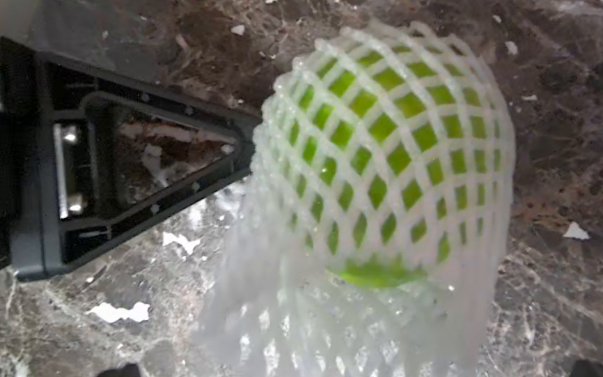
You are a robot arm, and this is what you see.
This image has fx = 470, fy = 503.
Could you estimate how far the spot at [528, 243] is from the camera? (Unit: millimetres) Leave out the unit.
177
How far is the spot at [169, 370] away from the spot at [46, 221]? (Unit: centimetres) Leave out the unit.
10.6
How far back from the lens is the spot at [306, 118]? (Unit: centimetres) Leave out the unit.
13.7
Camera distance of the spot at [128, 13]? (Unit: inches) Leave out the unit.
9.0
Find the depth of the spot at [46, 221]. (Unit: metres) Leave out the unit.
0.152
